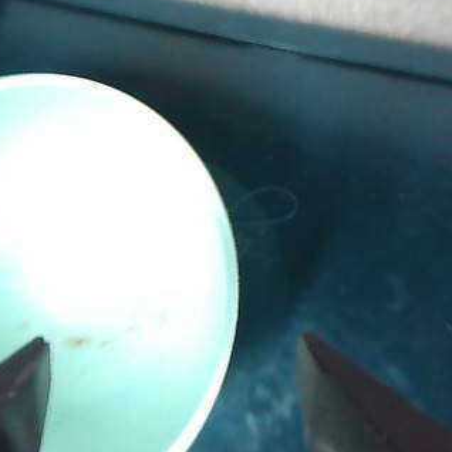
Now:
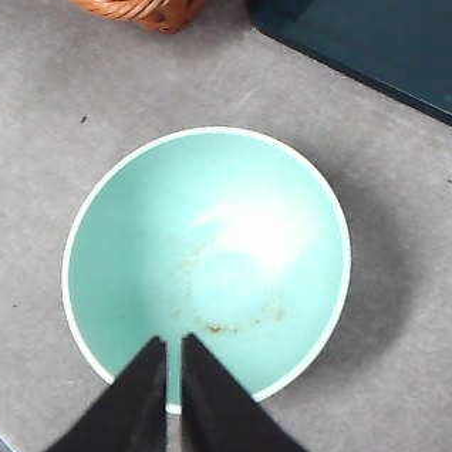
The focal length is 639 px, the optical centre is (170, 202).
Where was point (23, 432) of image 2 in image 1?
out of view
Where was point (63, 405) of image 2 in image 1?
out of view
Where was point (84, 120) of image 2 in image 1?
out of view
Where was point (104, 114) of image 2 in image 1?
out of view
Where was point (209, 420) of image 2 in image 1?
on the gripper
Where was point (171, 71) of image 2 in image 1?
out of view
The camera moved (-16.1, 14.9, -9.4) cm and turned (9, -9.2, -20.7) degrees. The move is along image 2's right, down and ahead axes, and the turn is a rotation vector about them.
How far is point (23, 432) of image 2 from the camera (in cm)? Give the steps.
Match in image 1: out of view, so can't triangulate
Estimated depth ≈ 31.2 cm
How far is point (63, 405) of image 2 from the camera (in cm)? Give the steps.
Match in image 1: out of view, so can't triangulate
Estimated depth ≈ 31.2 cm
